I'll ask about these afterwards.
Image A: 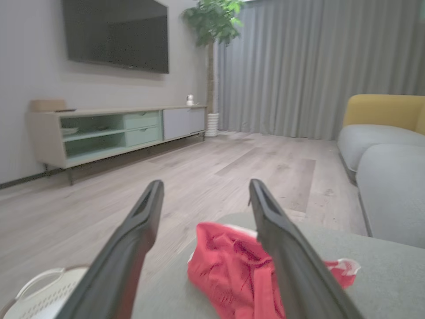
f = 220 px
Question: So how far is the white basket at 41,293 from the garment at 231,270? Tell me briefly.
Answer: Just about 2.0 feet.

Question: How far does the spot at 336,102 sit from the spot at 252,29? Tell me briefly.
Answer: 5.8 feet

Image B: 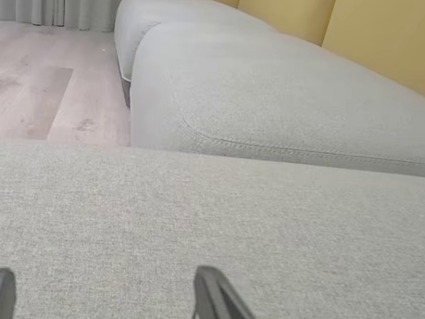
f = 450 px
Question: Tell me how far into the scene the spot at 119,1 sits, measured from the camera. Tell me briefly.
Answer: Looks like 11.6 feet.

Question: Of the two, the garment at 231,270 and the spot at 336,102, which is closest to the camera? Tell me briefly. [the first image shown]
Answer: The garment at 231,270 is in front.

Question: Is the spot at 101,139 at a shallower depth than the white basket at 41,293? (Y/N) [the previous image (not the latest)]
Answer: N.

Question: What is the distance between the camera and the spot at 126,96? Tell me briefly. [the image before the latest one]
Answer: I'd estimate 7.2 feet.

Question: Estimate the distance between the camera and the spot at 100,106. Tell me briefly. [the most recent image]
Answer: It's roughly 5.9 feet from the lens.

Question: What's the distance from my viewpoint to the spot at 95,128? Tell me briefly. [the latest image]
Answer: Roughly 5.1 feet from the viewpoint.

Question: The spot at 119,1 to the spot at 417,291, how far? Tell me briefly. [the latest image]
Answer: About 11.8 feet, straight-line.

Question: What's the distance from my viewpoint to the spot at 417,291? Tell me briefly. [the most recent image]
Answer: Looks like 0.9 feet.

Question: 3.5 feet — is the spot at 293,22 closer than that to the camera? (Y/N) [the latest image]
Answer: N.

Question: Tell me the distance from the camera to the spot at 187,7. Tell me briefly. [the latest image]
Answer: Estimated at 6.6 feet.

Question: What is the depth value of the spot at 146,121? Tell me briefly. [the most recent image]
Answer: Its depth is about 3.1 feet.

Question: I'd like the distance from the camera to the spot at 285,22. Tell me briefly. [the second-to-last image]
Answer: Depth: 11.0 feet.

